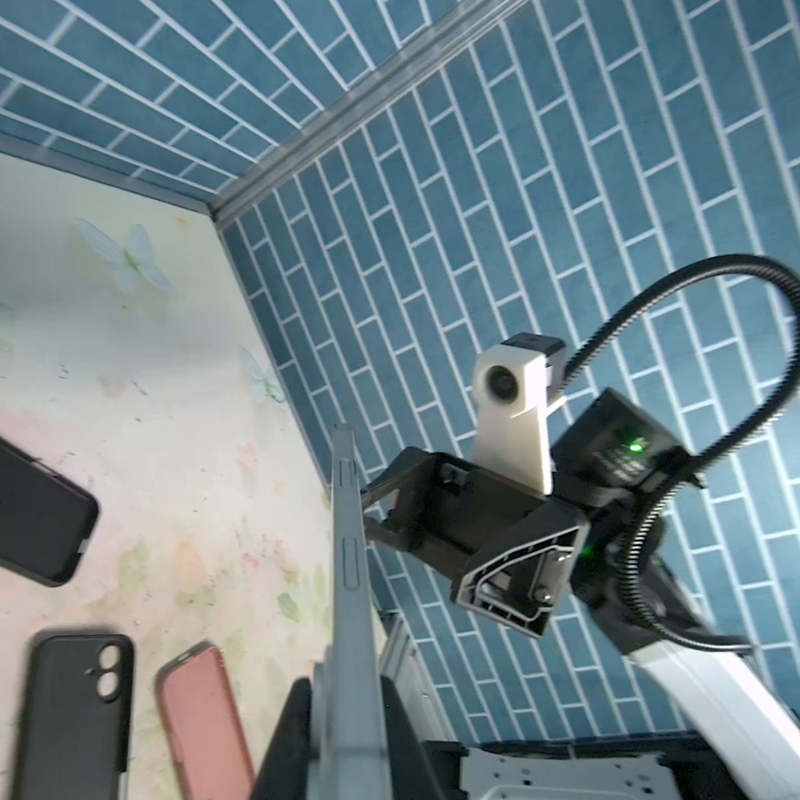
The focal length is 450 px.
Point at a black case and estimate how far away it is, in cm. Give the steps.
Position in the image: (74, 726)
Opposite edges: (23, 713), (129, 721)
Size in the image = sqrt((129 - 23)**2 + (721 - 713)**2) = 106 px
Physical size ~ 7.6 cm
Depth = focal length * physical size / size in the image = 450 * 7.6 / 106 = 32.3 cm
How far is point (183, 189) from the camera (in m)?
0.670
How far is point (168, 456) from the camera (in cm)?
47.2
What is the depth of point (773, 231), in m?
0.520
